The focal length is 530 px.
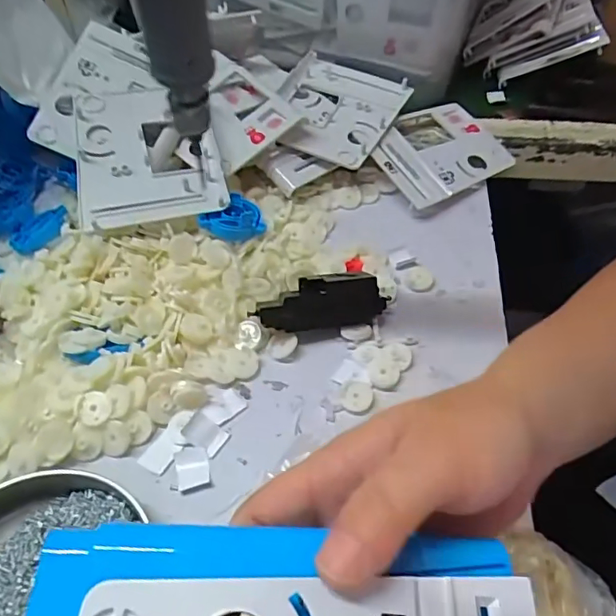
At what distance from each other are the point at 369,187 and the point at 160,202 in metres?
0.21

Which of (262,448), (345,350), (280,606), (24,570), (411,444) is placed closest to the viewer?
(280,606)

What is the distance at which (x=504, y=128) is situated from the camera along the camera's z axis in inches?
22.54

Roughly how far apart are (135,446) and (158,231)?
18.3cm

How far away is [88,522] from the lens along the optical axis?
0.31 m

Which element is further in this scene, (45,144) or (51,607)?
(45,144)

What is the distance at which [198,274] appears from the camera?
42.4cm

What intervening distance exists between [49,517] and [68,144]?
30.5 cm

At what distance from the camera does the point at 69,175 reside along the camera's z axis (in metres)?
0.47

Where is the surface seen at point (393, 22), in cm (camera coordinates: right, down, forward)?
(9.5, -31.4, 58.1)

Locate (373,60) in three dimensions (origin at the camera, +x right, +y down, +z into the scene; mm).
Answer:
(75, -284, 605)

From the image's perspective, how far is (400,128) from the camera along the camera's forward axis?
559 millimetres

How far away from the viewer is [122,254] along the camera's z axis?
0.42 meters

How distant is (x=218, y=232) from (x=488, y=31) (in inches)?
18.54

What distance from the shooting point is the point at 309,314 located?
391 millimetres

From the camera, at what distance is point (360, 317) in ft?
1.31

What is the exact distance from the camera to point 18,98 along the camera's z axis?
1.488 ft

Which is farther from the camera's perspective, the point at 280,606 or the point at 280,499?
the point at 280,499

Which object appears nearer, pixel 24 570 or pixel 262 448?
pixel 24 570

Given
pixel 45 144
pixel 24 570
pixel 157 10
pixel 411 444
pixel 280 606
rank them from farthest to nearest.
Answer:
pixel 45 144 → pixel 24 570 → pixel 157 10 → pixel 411 444 → pixel 280 606

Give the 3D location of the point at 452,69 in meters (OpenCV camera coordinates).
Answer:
(0.192, -0.315, 0.698)

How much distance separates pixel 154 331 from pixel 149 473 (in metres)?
0.11

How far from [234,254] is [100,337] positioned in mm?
124
